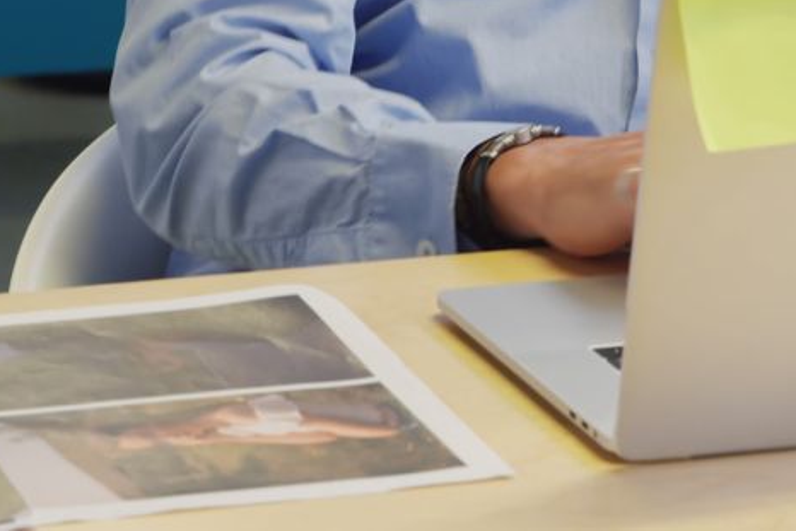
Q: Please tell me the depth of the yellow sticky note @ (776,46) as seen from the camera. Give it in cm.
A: Roughly 155.0 centimeters.
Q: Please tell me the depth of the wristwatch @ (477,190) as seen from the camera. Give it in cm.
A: Roughly 194.7 centimeters.
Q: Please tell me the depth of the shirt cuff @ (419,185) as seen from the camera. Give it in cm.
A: Roughly 196.8 centimeters.
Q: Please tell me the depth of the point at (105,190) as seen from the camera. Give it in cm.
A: Roughly 211.2 centimeters.
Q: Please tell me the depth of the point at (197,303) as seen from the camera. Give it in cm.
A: Roughly 179.9 centimeters.
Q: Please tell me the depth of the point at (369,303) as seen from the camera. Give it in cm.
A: Roughly 181.7 centimeters.
